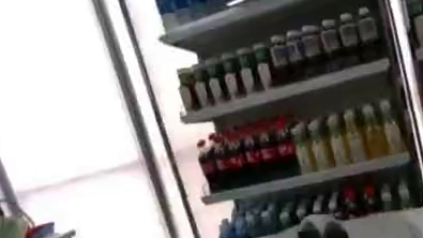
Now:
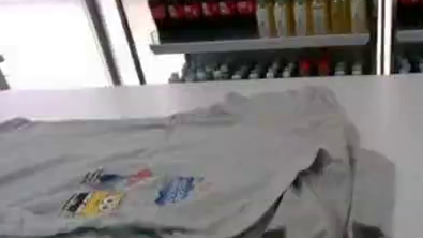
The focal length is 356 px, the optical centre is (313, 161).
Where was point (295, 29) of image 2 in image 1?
[334, 161]
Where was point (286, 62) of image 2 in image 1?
[330, 192]
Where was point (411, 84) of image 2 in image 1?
out of view
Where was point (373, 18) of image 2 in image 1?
[408, 138]
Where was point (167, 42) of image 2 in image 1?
[217, 191]
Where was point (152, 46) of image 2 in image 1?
[204, 198]
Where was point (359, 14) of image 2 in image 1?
[394, 136]
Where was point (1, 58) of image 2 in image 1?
[73, 232]
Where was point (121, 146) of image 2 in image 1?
out of view
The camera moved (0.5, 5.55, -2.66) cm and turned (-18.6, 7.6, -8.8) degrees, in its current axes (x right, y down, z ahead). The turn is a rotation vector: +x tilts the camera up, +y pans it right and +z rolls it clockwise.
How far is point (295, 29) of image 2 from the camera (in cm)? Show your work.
Match in image 1: (334, 161)
Lens distortion: small
Corrected for the turn = (334, 161) rotated by (18.6, -7.6, 8.8) degrees = (295, 41)
Disparity in y = 41 - 29 = 12 px
Pixels from centre = 41 - 161 = -120 px
Depth = (focal length * move down - pixels from centre * move ahead) / disparity = (356 * 5.55 - (-120) * (-2.66)) / 12 = (1975.8 - 319.2) / 12 = 1656.6 / 12 = 138.0 cm
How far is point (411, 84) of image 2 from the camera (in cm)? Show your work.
Match in image 1: out of view, so can't triangulate
Depth ≈ 61.0 cm
